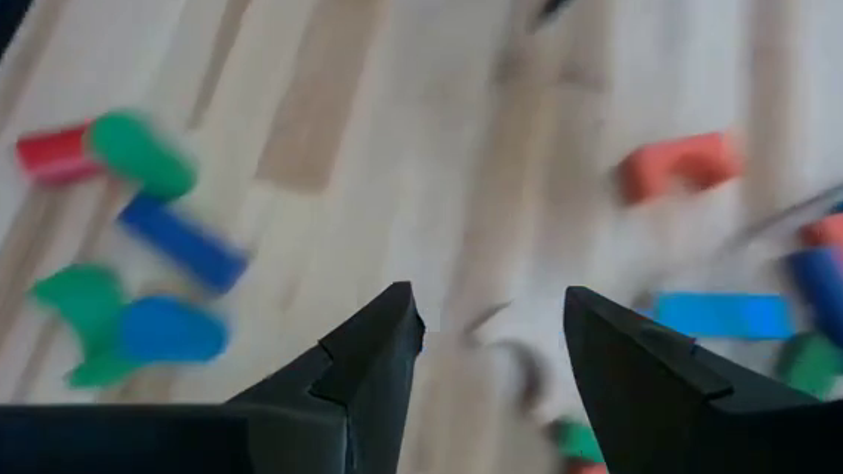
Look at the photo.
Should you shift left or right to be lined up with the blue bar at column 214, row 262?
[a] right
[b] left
[b]
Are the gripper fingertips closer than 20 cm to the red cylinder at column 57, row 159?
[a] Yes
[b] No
[b]
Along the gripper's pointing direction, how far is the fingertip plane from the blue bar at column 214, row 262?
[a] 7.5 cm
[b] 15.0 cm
[b]
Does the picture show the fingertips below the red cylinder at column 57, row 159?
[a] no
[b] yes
[b]
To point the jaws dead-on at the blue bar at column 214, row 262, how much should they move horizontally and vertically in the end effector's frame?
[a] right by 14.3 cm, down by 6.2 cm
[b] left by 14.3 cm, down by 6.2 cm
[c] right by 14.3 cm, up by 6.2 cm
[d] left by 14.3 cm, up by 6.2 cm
[b]
